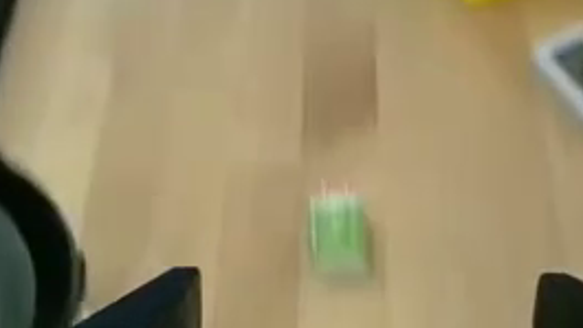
Q1. Need depth of the small green block seen at (342, 234) from the camera. Roughly is fine.
A1. Roughly 37 centimetres

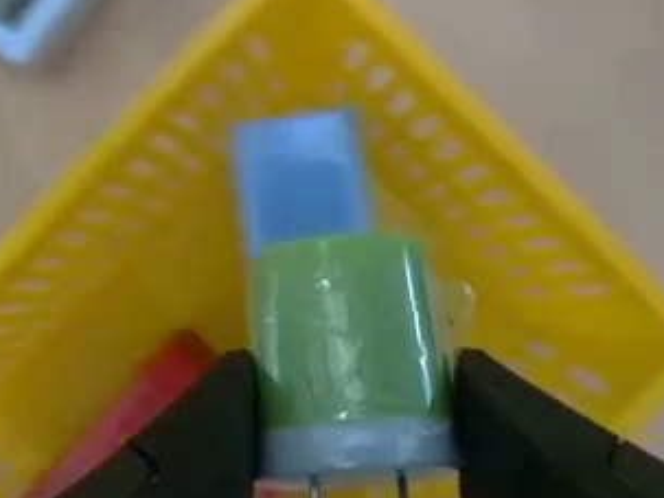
Q2. Need depth of the green plug-in block seen at (345, 354) from the camera. Roughly is fine.
A2. Roughly 10 centimetres

